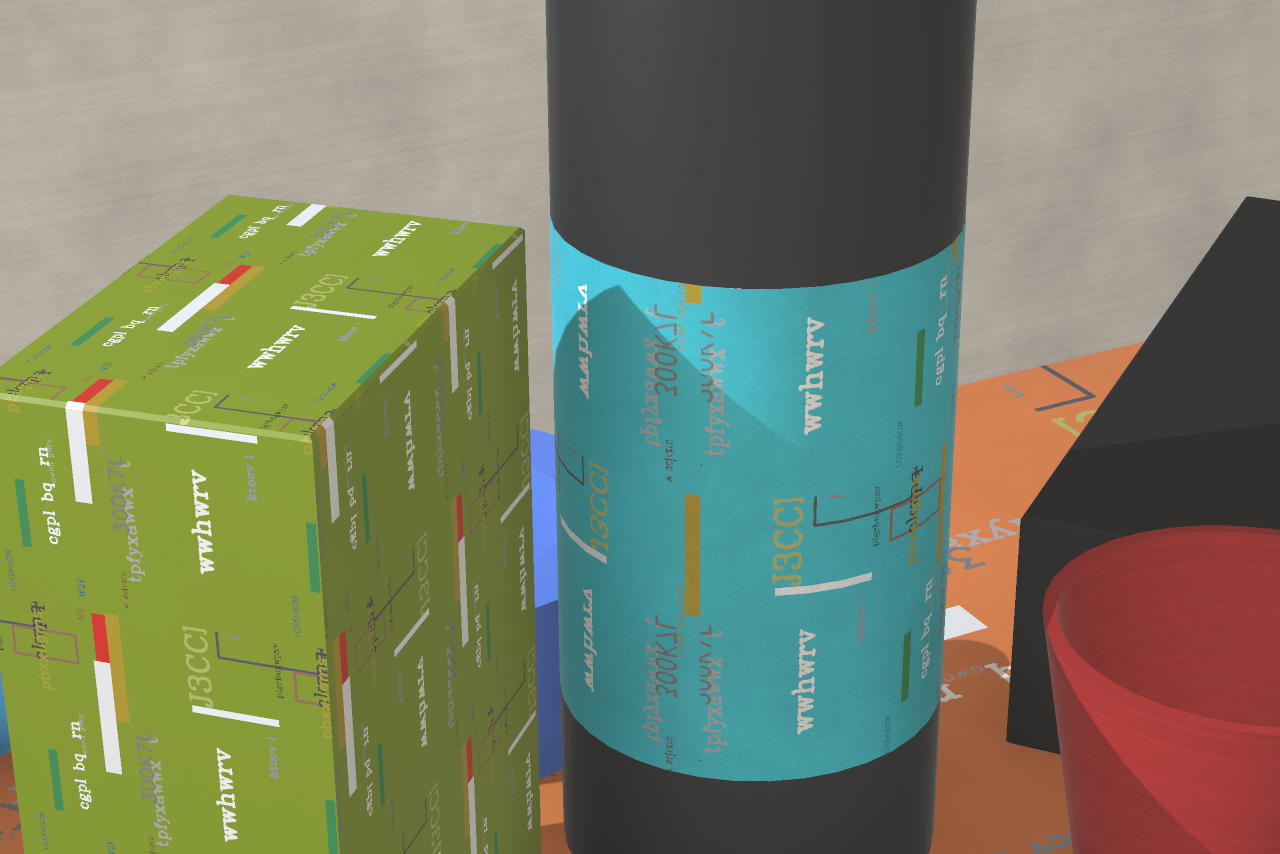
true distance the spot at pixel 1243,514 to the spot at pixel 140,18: 517 mm
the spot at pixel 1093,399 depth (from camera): 827 mm
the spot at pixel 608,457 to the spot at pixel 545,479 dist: 137 mm
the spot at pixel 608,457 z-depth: 538 mm
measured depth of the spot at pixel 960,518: 753 mm
